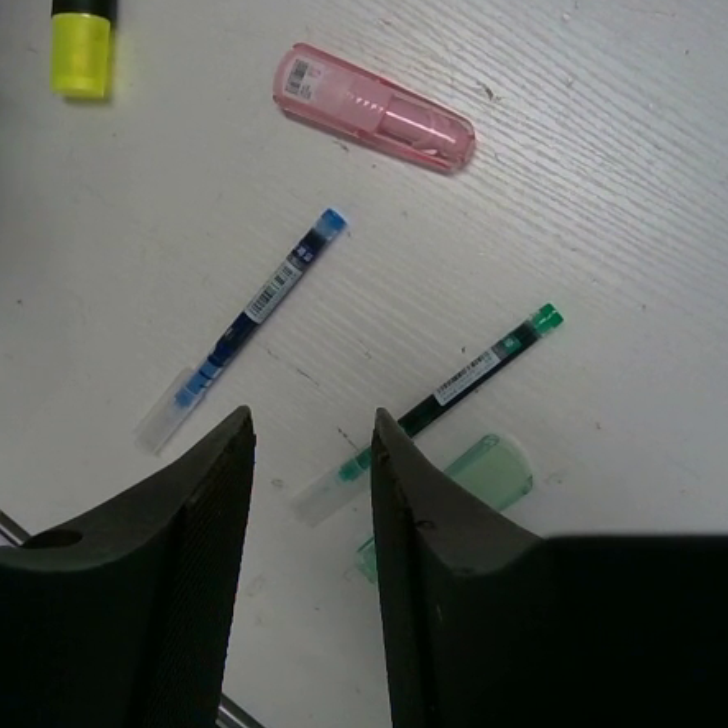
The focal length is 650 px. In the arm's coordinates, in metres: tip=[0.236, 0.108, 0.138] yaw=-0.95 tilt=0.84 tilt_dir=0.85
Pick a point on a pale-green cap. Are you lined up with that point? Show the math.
Pale-green cap: pixel (490, 472)
Where the gripper would land if it went straight down: (400, 367)
Error right in the picture ≈ 0.038 m
Error up in the picture ≈ -0.040 m
Picture right, in the arm's axes = (cos(yaw), sin(yaw)) = (cos(-0.95), sin(-0.95)) = (0.582, -0.813)
Picture up, in the arm's axes = (-sin(yaw), cos(yaw)) = (0.813, 0.582)
Move = error right · picture right + error up · picture up = 0.038 · (0.582, -0.813) + (-0.040) · (0.813, 0.582) = (-0.010, -0.054) m
New position = tip + move = (0.236, 0.108) + (-0.010, -0.054) = (0.226, 0.054) m
Length of the move = √((-0.010)² + (-0.054)²) = 0.055 m
Lined up (within 0.02 m)? 0.055 ≥ 0.02, so no
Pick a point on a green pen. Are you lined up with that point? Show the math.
Green pen: pixel (462, 377)
Where the gripper would land if it went straight down: (400, 367)
Error right in the picture ≈ 0.026 m
Error up in the picture ≈ -0.003 m
Picture right, in the arm's axes = (cos(yaw), sin(yaw)) = (cos(-0.95), sin(-0.95)) = (0.582, -0.813)
Picture up, in the arm's axes = (-sin(yaw), cos(yaw)) = (0.813, 0.582)
Move = error right · picture right + error up · picture up = 0.026 · (0.582, -0.813) + (-0.003) · (0.813, 0.582) = (0.013, -0.023) m
New position = tip + move = (0.236, 0.108) + (0.013, -0.023) = (0.249, 0.085) m
Length of the move = √(0.013² + (-0.023)²) = 0.026 m
Lined up (within 0.02 m)? 0.026 ≥ 0.02, so no
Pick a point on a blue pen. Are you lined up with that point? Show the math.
Blue pen: pixel (244, 324)
Where the gripper would land if it went straight down: (400, 367)
Error right in the picture ≈ -0.067 m
Error up in the picture ≈ 0.017 m
Picture right, in the arm's axes = (cos(yaw), sin(yaw)) = (cos(-0.95), sin(-0.95)) = (0.582, -0.813)
Picture up, in the arm's axes = (-sin(yaw), cos(yaw)) = (0.813, 0.582)
Move = error right · picture right + error up · picture up = -0.067 · (0.582, -0.813) + 0.017 · (0.813, 0.582) = (-0.025, 0.064) m
New position = tip + move = (0.236, 0.108) + (-0.025, 0.064) = (0.211, 0.172) m
Length of the move = √((-0.025)² + 0.064²) = 0.069 m
Lined up (within 0.02 m)? 0.069 ≥ 0.02, so no
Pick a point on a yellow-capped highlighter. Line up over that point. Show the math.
Yellow-capped highlighter: pixel (82, 20)
Where the gripper would land if it went straight down: (400, 367)
Error right in the picture ≈ -0.140 m
Error up in the picture ≈ 0.150 m
Picture right, in the arm's axes = (cos(yaw), sin(yaw)) = (cos(-0.95), sin(-0.95)) = (0.582, -0.813)
Picture up, in the arm's axes = (-sin(yaw), cos(yaw)) = (0.813, 0.582)
Move = error right · picture right + error up · picture up = -0.140 · (0.582, -0.813) + 0.150 · (0.813, 0.582) = (0.040, 0.201) m
New position = tip + move = (0.236, 0.108) + (0.040, 0.201) = (0.276, 0.309) m
Length of the move = √(0.040² + 0.201²) = 0.205 m
Lined up before the move (within 0.02 m)? 0.205 ≥ 0.02, so no
